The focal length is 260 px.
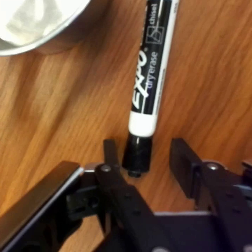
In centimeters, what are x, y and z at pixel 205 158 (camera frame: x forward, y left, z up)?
(17.3, -5.2, -2.1)

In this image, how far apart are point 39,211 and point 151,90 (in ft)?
0.303

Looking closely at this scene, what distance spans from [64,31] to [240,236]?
9.1 centimetres

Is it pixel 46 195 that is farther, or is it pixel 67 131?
pixel 67 131

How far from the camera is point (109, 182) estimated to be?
0.111 m

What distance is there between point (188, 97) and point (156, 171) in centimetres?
5.3

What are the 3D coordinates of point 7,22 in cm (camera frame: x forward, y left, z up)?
(15.3, 7.3, 6.4)

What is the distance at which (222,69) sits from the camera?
0.160 metres

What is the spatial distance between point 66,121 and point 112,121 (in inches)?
1.21

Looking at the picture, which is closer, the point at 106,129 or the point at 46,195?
the point at 46,195

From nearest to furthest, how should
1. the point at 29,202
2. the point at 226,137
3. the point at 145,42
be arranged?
the point at 29,202 < the point at 145,42 < the point at 226,137

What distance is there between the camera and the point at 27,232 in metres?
0.082

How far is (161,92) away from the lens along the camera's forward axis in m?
0.156

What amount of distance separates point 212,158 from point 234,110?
0.033 metres

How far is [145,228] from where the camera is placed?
7.8cm

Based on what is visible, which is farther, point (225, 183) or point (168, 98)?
point (168, 98)

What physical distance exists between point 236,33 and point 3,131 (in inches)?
6.29

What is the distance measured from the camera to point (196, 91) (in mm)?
164

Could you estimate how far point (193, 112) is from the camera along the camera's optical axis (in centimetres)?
16.7

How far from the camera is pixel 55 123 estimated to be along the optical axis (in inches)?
6.68

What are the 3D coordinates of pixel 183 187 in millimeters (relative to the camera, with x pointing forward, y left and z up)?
(150, -32, -35)

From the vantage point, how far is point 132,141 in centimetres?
16.3

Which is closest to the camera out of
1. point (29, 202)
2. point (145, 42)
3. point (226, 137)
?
point (29, 202)
